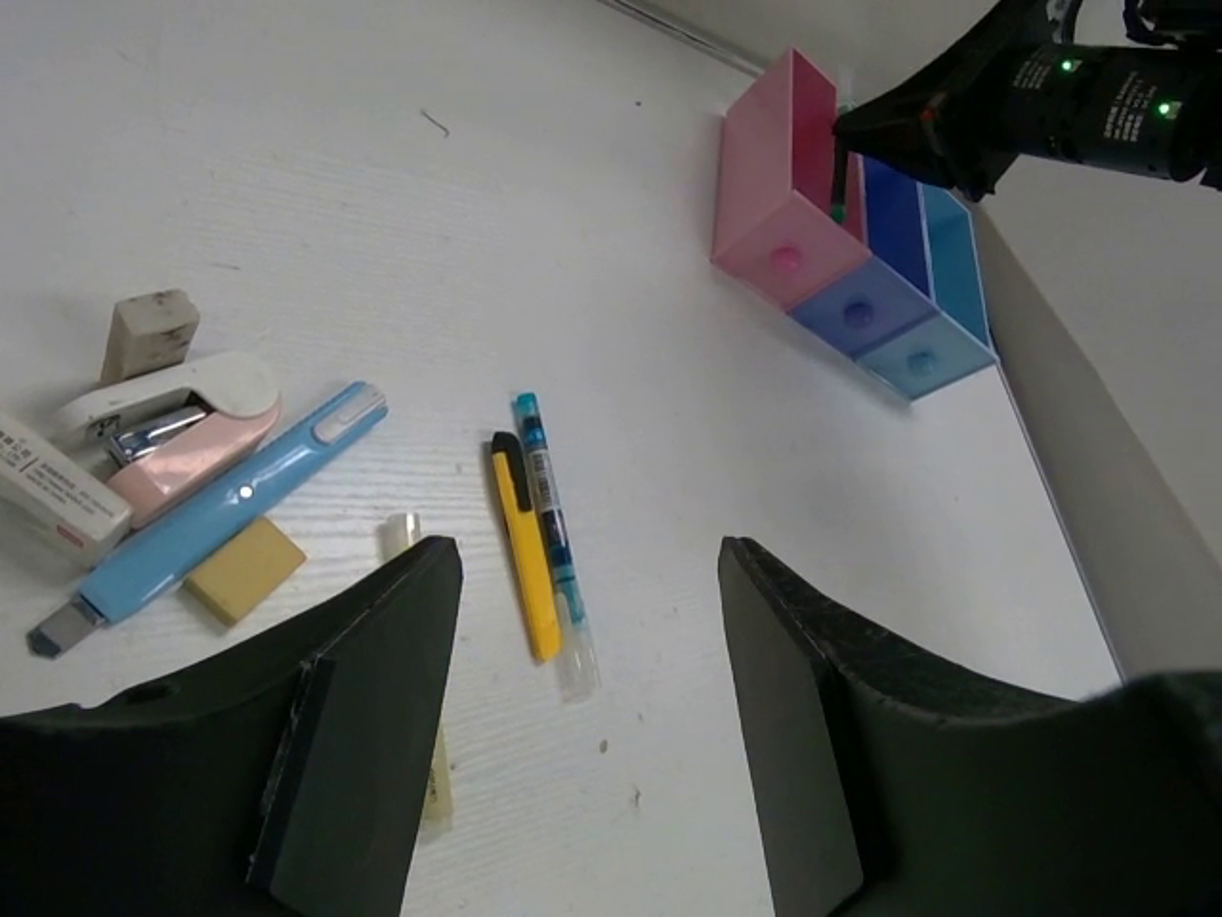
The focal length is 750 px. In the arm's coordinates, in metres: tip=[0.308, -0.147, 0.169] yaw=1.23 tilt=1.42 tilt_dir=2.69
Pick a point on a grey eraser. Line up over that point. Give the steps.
Grey eraser: at (155, 325)
Going straight down, the gripper lands at: (337, 690)
Gap right in the picture ≈ -0.086 m
Gap up in the picture ≈ 0.088 m
Picture right, in the arm's axes = (cos(yaw), sin(yaw)) = (cos(1.23), sin(1.23)) = (0.334, 0.942)
Picture up, in the arm's axes = (-sin(yaw), cos(yaw)) = (-0.942, 0.334)
Move = gap right × picture right + gap up × picture up = -0.086 × (0.334, 0.942) + 0.088 × (-0.942, 0.334) = (-0.112, -0.052) m
Goal = tip + move = (0.308, -0.147) + (-0.112, -0.052) = (0.196, -0.199) m
Length of the move = √((-0.112)² + (-0.052)²) = 0.123 m
Lined up before the move (within 0.02 m)? 0.123 ≥ 0.02, so no
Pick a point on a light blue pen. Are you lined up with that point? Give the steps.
Light blue pen: at (155, 562)
Going straight down, the gripper lands at: (337, 690)
Gap right in the picture ≈ -0.066 m
Gap up in the picture ≈ 0.032 m
Picture right, in the arm's axes = (cos(yaw), sin(yaw)) = (cos(1.23), sin(1.23)) = (0.334, 0.942)
Picture up, in the arm's axes = (-sin(yaw), cos(yaw)) = (-0.942, 0.334)
Move = gap right × picture right + gap up × picture up = -0.066 × (0.334, 0.942) + 0.032 × (-0.942, 0.334) = (-0.052, -0.051) m
Goal = tip + move = (0.308, -0.147) + (-0.052, -0.051) = (0.256, -0.198) m
Length of the move = √((-0.052)² + (-0.051)²) = 0.073 m
Lined up (within 0.02 m)? 0.073 ≥ 0.02, so no
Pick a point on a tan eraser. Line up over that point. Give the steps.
Tan eraser: at (260, 558)
Going straight down, the gripper lands at: (337, 690)
Gap right in the picture ≈ -0.036 m
Gap up in the picture ≈ 0.039 m
Picture right, in the arm's axes = (cos(yaw), sin(yaw)) = (cos(1.23), sin(1.23)) = (0.334, 0.942)
Picture up, in the arm's axes = (-sin(yaw), cos(yaw)) = (-0.942, 0.334)
Move = gap right × picture right + gap up × picture up = -0.036 × (0.334, 0.942) + 0.039 × (-0.942, 0.334) = (-0.049, -0.021) m
Goal = tip + move = (0.308, -0.147) + (-0.049, -0.021) = (0.259, -0.168) m
Length of the move = √((-0.049)² + (-0.021)²) = 0.053 m
Lined up before the move (within 0.02 m)? 0.053 ≥ 0.02, so no
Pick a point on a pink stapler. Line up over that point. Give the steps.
Pink stapler: at (176, 425)
Going straight down, the gripper lands at: (337, 690)
Gap right in the picture ≈ -0.073 m
Gap up in the picture ≈ 0.074 m
Picture right, in the arm's axes = (cos(yaw), sin(yaw)) = (cos(1.23), sin(1.23)) = (0.334, 0.942)
Picture up, in the arm's axes = (-sin(yaw), cos(yaw)) = (-0.942, 0.334)
Move = gap right × picture right + gap up × picture up = -0.073 × (0.334, 0.942) + 0.074 × (-0.942, 0.334) = (-0.094, -0.044) m
Goal = tip + move = (0.308, -0.147) + (-0.094, -0.044) = (0.214, -0.191) m
Length of the move = √((-0.094)² + (-0.044)²) = 0.104 m
Lined up before the move (within 0.02 m)? 0.104 ≥ 0.02, so no
